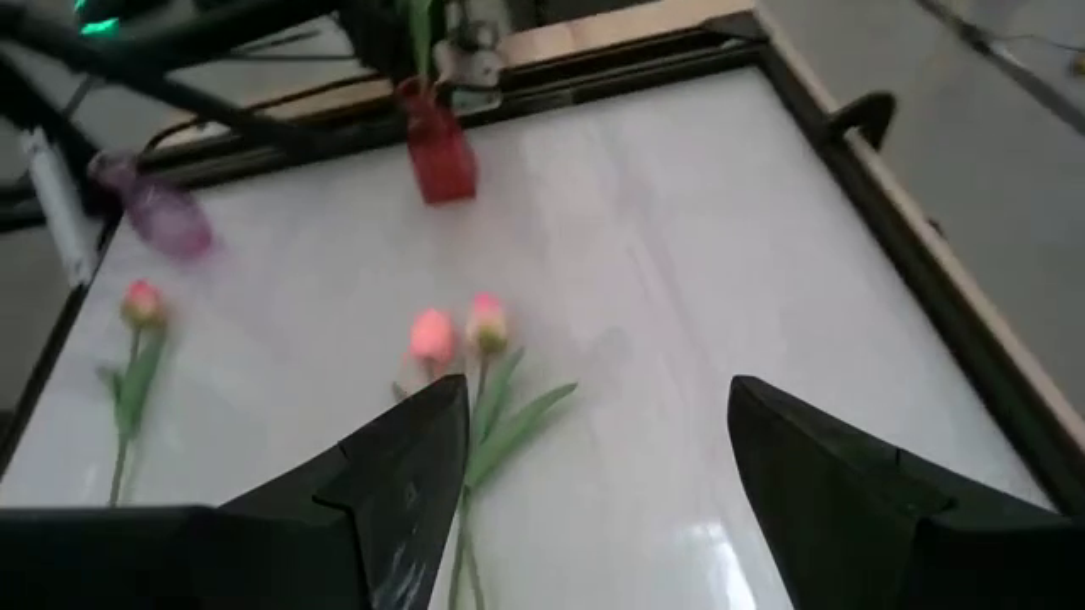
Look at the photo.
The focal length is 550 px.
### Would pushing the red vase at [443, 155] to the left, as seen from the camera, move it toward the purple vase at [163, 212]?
yes

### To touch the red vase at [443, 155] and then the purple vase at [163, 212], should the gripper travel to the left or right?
left

